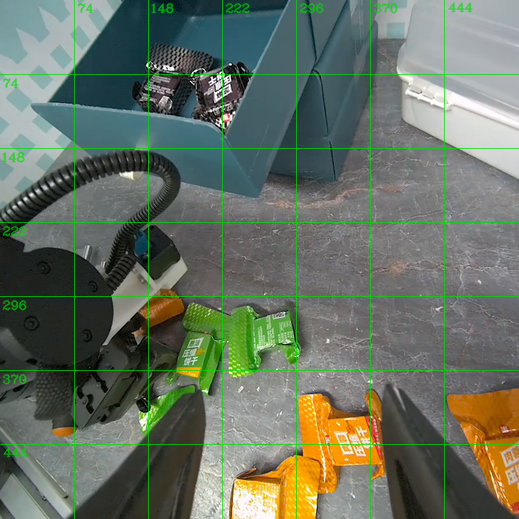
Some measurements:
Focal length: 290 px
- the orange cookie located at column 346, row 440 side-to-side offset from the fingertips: right 1.9in
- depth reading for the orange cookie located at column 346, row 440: 9.6in
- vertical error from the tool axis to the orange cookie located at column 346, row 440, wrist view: down 6.0in
